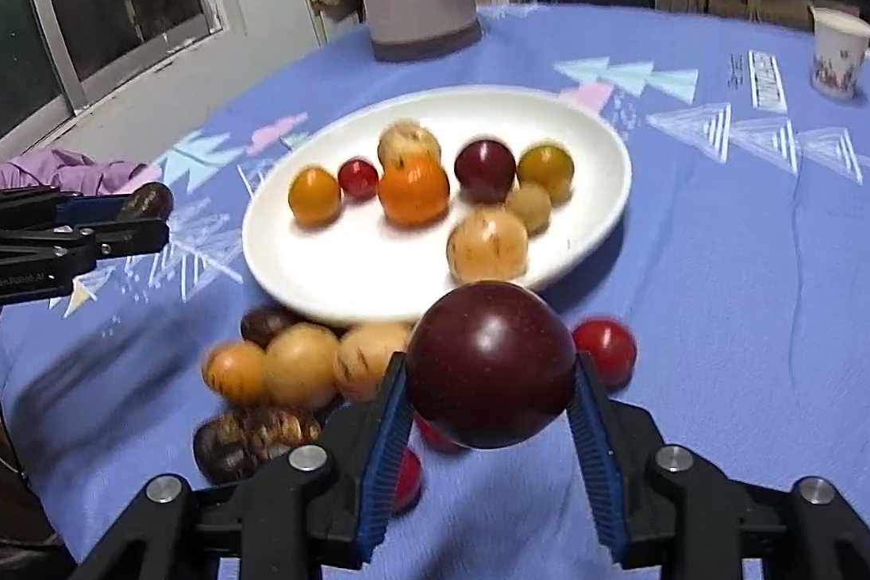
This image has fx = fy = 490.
Q1. Tell me how wide the dark red plum is.
A1. 38 mm

Q2. Okay, the mangosteen versus the dark red plum: which one's closer to the camera?
A2. The dark red plum

